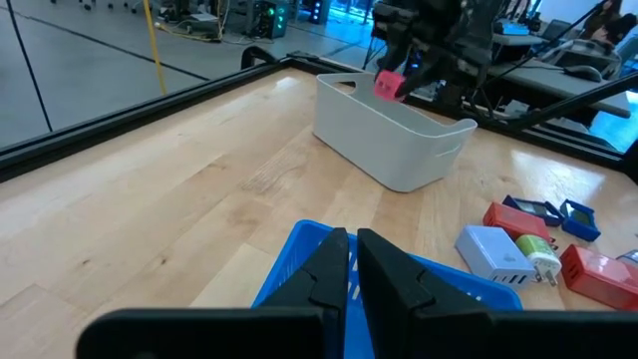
From where the camera stands, is the surface at (x=325, y=32) or the surface at (x=424, y=142) closer?

the surface at (x=424, y=142)

Identify whichever of the red charger @ (x=388, y=84) and the surface at (x=605, y=117) lies farther from the camera.

the surface at (x=605, y=117)

Depth reading at the surface at (x=323, y=283)?

6.7 centimeters

Which sits in front relative to the camera, the surface at (x=326, y=50) or the surface at (x=372, y=137)?

the surface at (x=372, y=137)

How far away does the surface at (x=249, y=36) sit from the point where this was shot?

474.6 centimeters

Measure the red charger @ (x=388, y=84) to the surface at (x=372, y=137), straight line.

9.4 centimeters

What's the as-the-crow-flies distance from the surface at (x=424, y=142) to the surface at (x=325, y=32)?

551.9 centimeters

